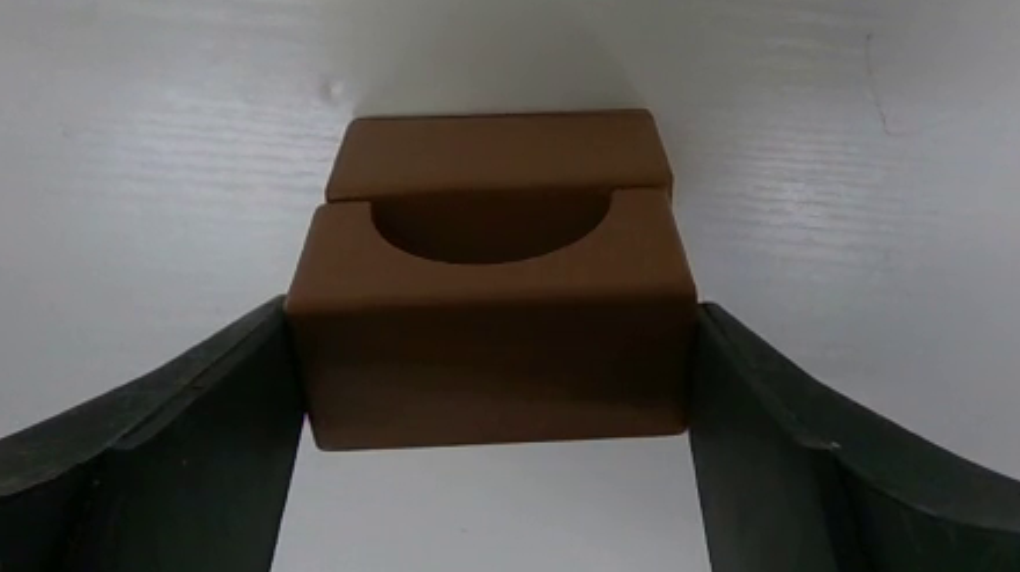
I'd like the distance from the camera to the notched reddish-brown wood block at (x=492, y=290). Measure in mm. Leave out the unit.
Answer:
133
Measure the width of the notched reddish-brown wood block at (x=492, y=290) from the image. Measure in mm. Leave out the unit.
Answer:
59
